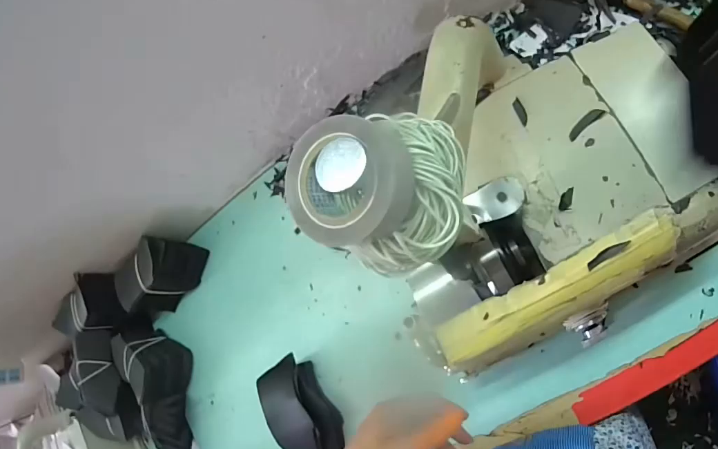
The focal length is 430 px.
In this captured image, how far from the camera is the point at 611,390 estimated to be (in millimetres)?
406

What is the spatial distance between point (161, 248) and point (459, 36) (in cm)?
55.2

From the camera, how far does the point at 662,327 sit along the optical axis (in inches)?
15.46

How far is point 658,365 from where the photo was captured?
1.266 ft

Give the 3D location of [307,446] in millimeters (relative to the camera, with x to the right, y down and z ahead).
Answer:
(-79, 300, 523)

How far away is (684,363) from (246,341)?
2.096ft

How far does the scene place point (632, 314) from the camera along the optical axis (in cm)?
41.4

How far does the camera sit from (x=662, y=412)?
3.050 feet

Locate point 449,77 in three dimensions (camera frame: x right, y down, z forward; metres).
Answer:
(0.061, -0.107, 0.286)

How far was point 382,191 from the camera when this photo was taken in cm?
17.2

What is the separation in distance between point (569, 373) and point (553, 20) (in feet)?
1.564

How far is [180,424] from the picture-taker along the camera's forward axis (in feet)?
2.171

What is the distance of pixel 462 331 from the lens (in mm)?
365

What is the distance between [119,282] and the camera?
67.1cm

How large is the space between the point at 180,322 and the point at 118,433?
278 mm

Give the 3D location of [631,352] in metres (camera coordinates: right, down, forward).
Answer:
(0.317, 0.140, 0.405)
